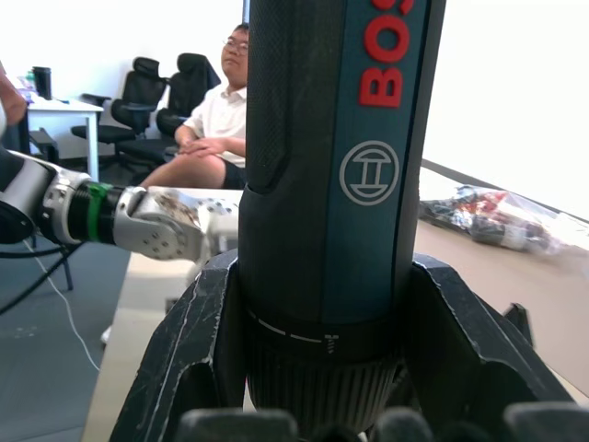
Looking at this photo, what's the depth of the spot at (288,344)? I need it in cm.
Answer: 7.3 centimeters
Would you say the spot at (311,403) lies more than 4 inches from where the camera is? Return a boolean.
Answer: False
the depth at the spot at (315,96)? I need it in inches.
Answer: 2.4 inches
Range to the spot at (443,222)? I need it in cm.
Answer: 67.8 centimeters
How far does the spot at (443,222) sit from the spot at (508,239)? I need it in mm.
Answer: 111 millimeters
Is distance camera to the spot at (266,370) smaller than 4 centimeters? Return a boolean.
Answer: False
